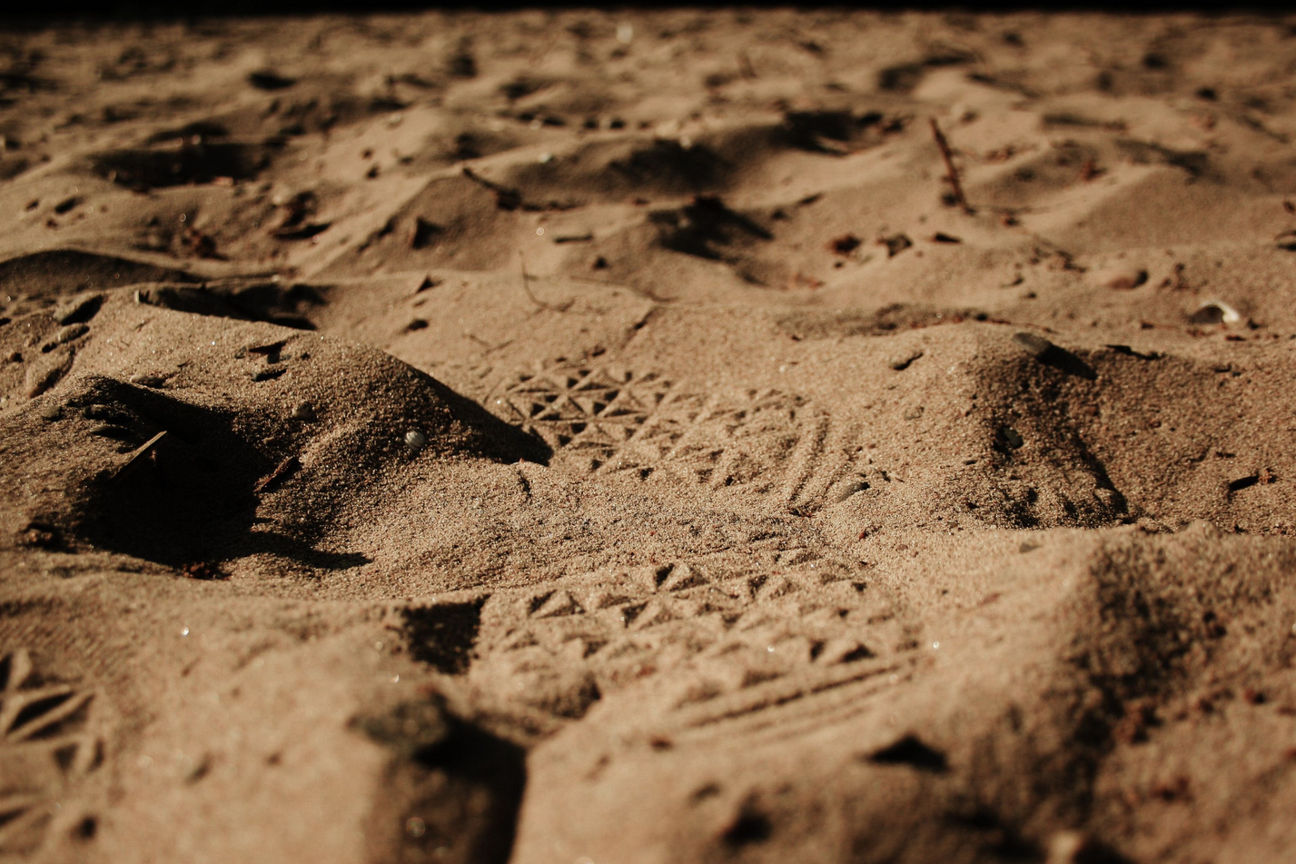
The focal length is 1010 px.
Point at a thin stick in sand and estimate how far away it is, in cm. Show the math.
Position in the image: (950, 165)
Edge pixels: (932, 116), (967, 211)
Size in the image = sqrt((967 - 932)^2 + (211 - 116)^2) = 101 px
Actual size ≈ 4.5 cm
Depth = focal length * actual size / size in the image = 1010 * 4.5 / 101 = 45.0 cm
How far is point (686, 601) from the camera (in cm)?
26.2
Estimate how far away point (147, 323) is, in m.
0.348
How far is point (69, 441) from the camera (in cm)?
28.1
